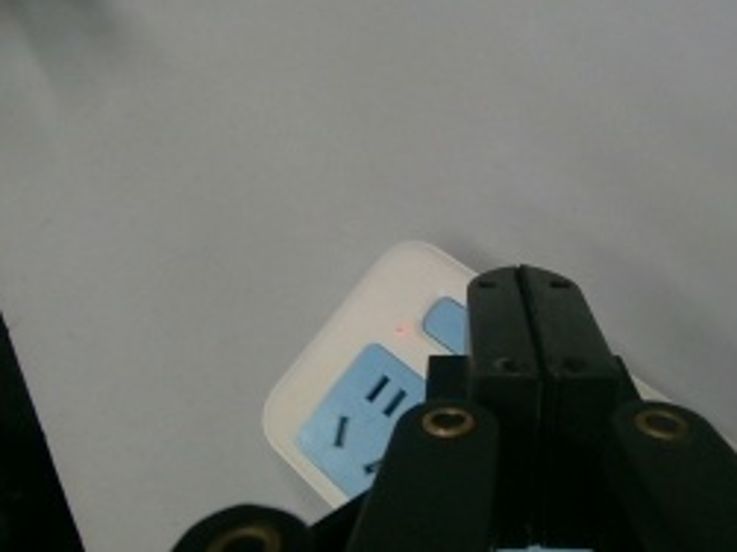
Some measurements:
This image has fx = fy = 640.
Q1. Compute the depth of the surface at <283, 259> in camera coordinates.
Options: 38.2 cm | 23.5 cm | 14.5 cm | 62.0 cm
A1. 23.5 cm

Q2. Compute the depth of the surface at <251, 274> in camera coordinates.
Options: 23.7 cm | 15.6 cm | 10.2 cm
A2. 23.7 cm

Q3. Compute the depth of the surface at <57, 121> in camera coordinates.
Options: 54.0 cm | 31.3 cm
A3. 31.3 cm

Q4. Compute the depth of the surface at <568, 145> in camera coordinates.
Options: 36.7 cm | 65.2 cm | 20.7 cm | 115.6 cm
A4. 20.7 cm

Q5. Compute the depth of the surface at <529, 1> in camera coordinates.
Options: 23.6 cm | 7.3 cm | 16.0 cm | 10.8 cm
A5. 23.6 cm

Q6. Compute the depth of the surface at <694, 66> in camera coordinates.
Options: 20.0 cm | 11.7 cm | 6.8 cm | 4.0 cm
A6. 20.0 cm

